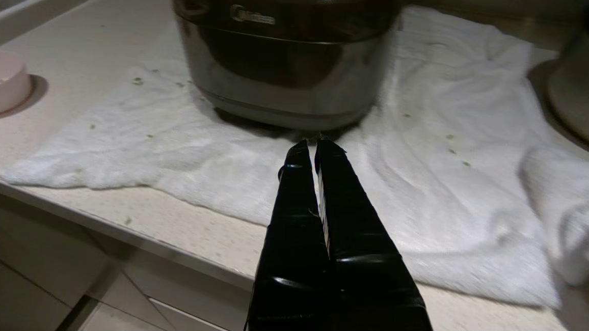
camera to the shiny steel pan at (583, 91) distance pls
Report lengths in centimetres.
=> 41.8 cm
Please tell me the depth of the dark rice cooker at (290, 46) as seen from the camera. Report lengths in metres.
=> 0.309 m
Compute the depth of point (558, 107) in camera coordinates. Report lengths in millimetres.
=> 455 mm
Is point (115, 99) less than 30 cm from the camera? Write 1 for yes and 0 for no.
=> 0
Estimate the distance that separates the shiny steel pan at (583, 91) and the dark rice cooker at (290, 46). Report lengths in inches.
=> 15.3 in
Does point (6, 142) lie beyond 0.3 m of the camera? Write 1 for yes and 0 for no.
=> 1
